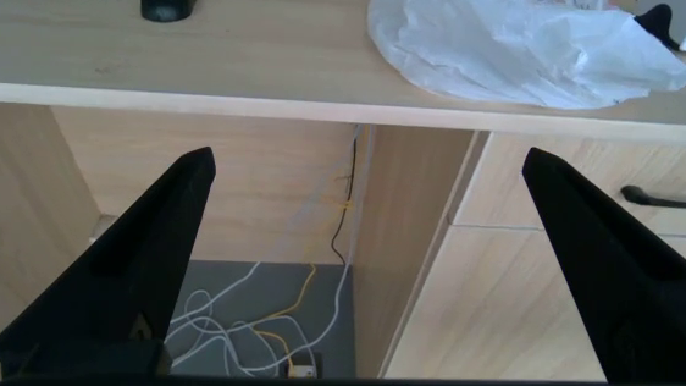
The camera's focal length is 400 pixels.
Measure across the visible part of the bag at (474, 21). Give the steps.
Real span: about 26.1 cm
Edges: (369, 11), (657, 39)
Apparent span = sqrt((657 - 369)^2 + (39 - 11)^2) = 289 px
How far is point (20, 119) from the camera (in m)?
0.780
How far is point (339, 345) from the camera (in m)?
1.103
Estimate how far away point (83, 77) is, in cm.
31.4
